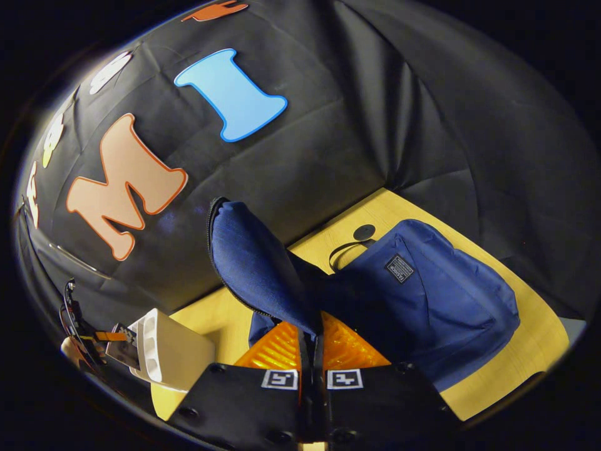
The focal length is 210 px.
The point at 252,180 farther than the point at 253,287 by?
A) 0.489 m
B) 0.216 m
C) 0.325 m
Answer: C
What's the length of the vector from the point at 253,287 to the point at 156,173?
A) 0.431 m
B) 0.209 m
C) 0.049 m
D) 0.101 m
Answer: A
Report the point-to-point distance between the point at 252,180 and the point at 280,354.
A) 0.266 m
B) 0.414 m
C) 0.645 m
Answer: B
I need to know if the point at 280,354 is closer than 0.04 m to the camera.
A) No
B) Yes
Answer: A
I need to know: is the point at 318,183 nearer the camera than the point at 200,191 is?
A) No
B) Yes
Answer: A
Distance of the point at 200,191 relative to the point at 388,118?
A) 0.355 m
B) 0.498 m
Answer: B
